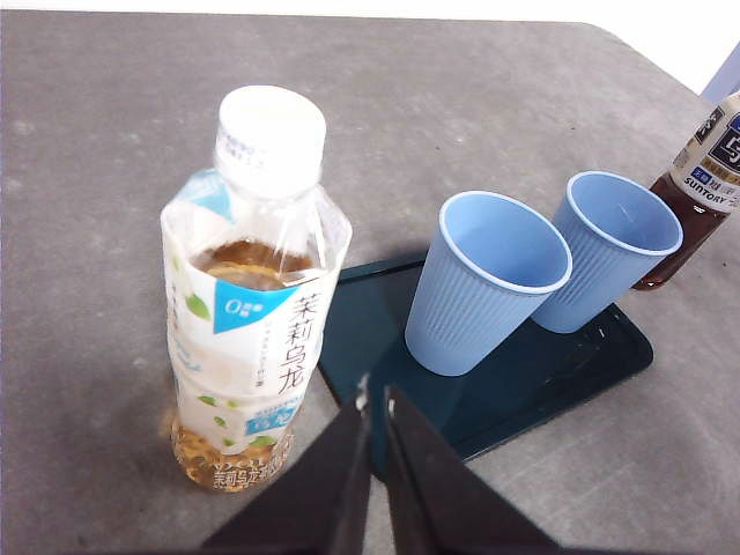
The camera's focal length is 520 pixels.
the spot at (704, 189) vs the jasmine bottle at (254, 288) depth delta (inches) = 9.2
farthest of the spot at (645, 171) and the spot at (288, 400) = spot at (645, 171)
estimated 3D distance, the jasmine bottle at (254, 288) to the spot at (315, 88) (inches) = 18.9
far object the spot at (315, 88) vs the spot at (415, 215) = spot at (315, 88)
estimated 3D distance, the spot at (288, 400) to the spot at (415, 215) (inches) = 11.6
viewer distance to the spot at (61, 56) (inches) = 19.9
